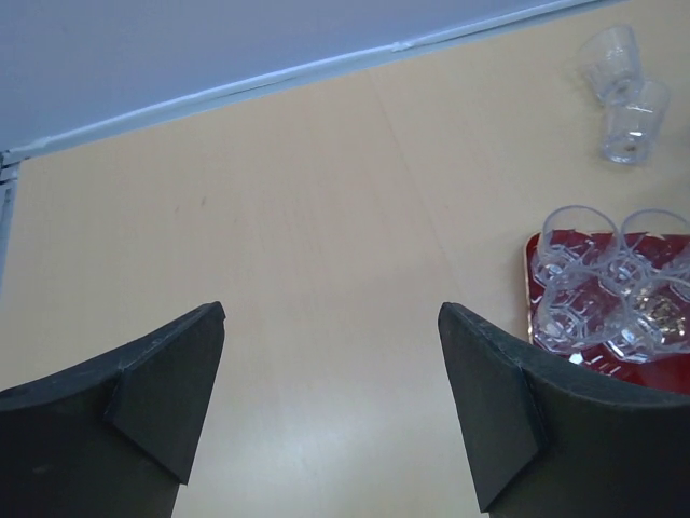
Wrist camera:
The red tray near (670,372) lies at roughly 36.6 cm from the camera.
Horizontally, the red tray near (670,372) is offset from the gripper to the right.
